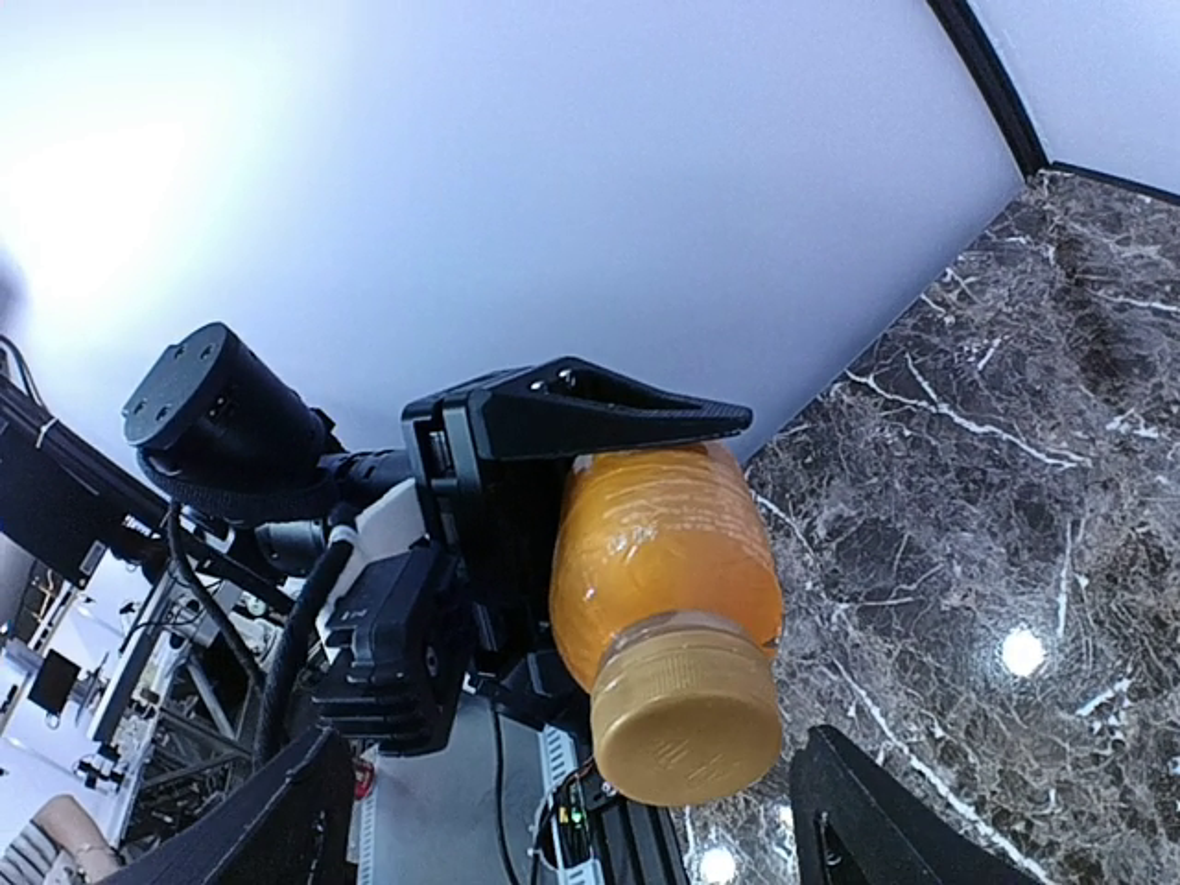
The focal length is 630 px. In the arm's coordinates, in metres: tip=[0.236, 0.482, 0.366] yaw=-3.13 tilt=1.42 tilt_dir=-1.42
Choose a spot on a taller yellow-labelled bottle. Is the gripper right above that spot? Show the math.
Taller yellow-labelled bottle: pixel (666, 598)
Going straight down, the gripper lands at: (718, 817)
Error right in the image ≈ 0.008 m (as if seen from straight overhead; perspective puts the point's pixel left of the landing spot)
Error up in the image ≈ 0.044 m
Image right, in the arm's axes = (cos(yaw), sin(yaw)) = (cos(-3.13), sin(-3.13)) = (-1.000, -0.012)
Image up, in the arm's axes = (-sin(yaw), cos(yaw)) = (0.012, -1.000)
Move = error right × image right + error up × image up = 0.008 × (-1.000, -0.012) + 0.044 × (0.012, -1.000) = (-0.007, -0.044) m
Target = tip + move = (0.236, 0.482) + (-0.007, -0.044) = (0.229, 0.438) m
Length of the move = √((-0.007)² + (-0.044)²) = 0.045 m
Lined up (within 0.02 m)? 0.045 ≥ 0.02, so no
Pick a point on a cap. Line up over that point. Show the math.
Cap: pixel (686, 727)
Going straight down, the gripper lands at: (718, 817)
Error right in the image ≈ 0.008 m (as if seen from straight overhead; perspective puts the point's pixel left of the landing spot)
Error up in the image ≈ 0.012 m
Image right, in the arm's axes = (cos(yaw), sin(yaw)) = (cos(-3.13), sin(-3.13)) = (-1.000, -0.012)
Image up, in the arm's axes = (-sin(yaw), cos(yaw)) = (0.012, -1.000)
Move = error right × image right + error up × image up = 0.008 × (-1.000, -0.012) + 0.012 × (0.012, -1.000) = (-0.008, -0.012) m
Target = tip + move = (0.236, 0.482) + (-0.008, -0.012) = (0.228, 0.470) m
Length of the move = √((-0.008)² + (-0.012)²) = 0.014 m
Lined up before moving (within 0.02 m)? 0.014 < 0.02, so yes
